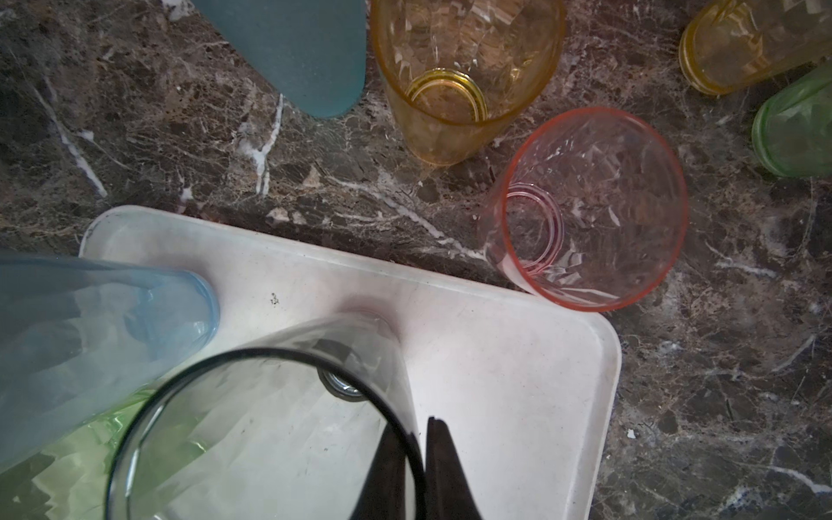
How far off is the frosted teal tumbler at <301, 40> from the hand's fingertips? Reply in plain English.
Around 6 in, I'd say.
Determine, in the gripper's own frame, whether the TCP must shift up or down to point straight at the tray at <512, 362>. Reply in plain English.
For pointing at the tray at <512, 362>, the required vertical shift in the gripper's own frame is down.
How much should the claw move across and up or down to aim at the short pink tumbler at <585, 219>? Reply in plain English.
5 in to the right and 1 in up to line up with the short pink tumbler at <585, 219>.
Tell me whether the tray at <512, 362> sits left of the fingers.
nope
